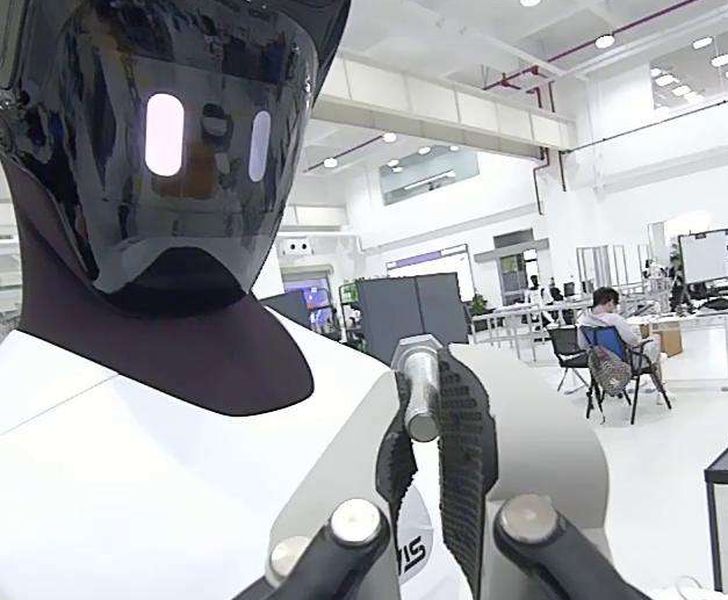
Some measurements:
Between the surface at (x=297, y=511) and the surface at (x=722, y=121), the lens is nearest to the surface at (x=297, y=511).
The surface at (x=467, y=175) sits 22 feet from the camera.
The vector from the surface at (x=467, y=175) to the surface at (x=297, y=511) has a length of 22 feet.
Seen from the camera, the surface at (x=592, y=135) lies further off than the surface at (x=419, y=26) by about 4 feet.
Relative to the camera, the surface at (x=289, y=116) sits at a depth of 1 foot.
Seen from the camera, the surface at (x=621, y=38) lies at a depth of 20 feet.
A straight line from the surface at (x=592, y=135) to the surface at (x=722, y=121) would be 5 feet long.
